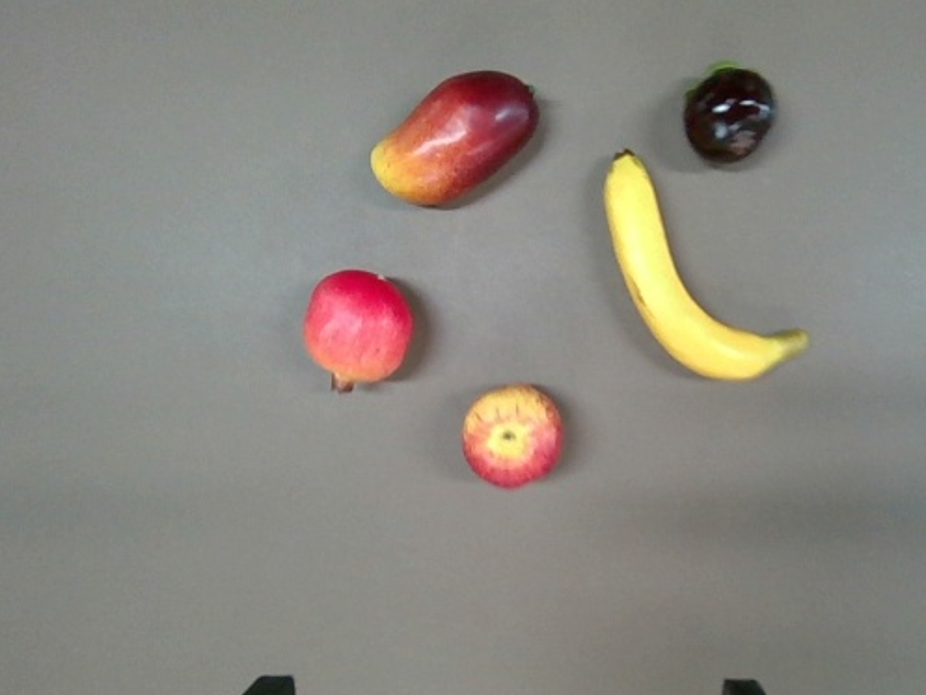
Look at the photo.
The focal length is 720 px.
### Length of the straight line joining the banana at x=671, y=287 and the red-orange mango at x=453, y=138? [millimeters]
Measured in 3D, the distance from the banana at x=671, y=287 to the red-orange mango at x=453, y=138 is 178mm.

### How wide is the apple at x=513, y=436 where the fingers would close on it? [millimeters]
To grasp the apple at x=513, y=436, the gripper must open about 71mm.

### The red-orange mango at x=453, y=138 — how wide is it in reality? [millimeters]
The estimated width of the red-orange mango at x=453, y=138 is 66mm.

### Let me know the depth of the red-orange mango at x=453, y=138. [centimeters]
Measured from the camera, the red-orange mango at x=453, y=138 is 48.1cm away.

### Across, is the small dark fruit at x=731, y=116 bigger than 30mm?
Yep.

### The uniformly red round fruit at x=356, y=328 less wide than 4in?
Yep.

